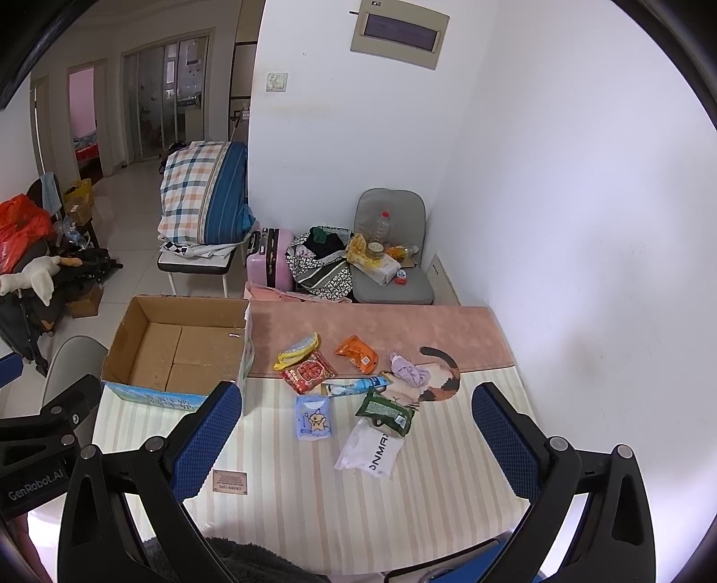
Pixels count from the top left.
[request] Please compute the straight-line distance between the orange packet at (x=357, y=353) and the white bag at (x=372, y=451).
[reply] Around 9.7 inches, point to point.
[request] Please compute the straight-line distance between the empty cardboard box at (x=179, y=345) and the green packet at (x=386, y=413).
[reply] Around 20.8 inches, point to point.
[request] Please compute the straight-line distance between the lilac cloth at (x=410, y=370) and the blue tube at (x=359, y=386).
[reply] Around 5.2 inches, point to point.
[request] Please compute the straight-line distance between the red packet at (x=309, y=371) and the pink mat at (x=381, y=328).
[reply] Around 10.0 inches, point to point.
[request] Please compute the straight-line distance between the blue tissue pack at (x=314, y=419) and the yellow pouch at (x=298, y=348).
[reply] Around 6.8 inches, point to point.
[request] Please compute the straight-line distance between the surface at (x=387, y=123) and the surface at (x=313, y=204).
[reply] Around 21.9 inches, point to point.
